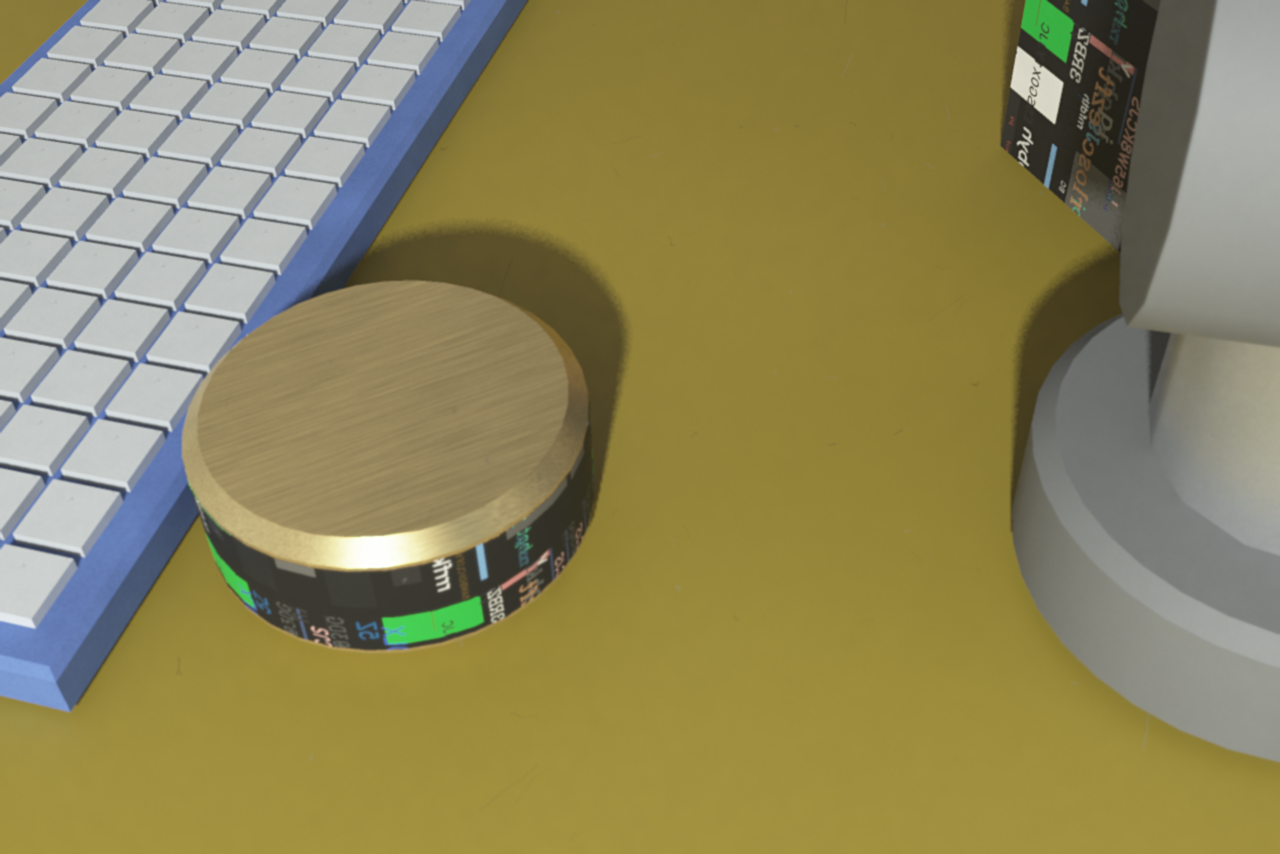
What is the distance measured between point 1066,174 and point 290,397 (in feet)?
0.719

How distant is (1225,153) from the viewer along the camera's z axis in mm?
216

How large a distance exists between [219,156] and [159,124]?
2.3cm

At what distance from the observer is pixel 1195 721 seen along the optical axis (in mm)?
286

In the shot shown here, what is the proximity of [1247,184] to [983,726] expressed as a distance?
0.406ft

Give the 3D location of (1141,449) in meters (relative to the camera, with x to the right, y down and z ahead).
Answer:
(0.100, 0.004, 0.299)

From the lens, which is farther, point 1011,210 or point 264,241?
point 1011,210

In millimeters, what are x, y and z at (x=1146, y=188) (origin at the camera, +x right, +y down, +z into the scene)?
(87, -41, 259)

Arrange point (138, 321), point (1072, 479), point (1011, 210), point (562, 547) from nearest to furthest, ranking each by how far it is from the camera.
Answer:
point (1072, 479) → point (562, 547) → point (138, 321) → point (1011, 210)

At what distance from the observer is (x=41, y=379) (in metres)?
0.352

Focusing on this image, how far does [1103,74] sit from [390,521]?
0.216 metres

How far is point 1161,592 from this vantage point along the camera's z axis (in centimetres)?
27.6

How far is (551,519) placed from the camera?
0.305 m

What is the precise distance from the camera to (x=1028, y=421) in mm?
355

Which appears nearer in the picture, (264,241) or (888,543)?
(888,543)

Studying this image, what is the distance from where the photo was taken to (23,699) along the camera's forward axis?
30.2cm

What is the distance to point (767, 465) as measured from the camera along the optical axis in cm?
34.6

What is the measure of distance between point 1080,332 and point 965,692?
0.382 feet

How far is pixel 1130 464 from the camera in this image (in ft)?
0.972

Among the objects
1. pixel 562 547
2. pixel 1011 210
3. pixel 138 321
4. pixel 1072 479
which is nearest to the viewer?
pixel 1072 479

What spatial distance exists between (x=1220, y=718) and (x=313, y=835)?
0.171 m

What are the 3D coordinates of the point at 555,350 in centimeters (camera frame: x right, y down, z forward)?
(-1.8, -1.6, 32.4)
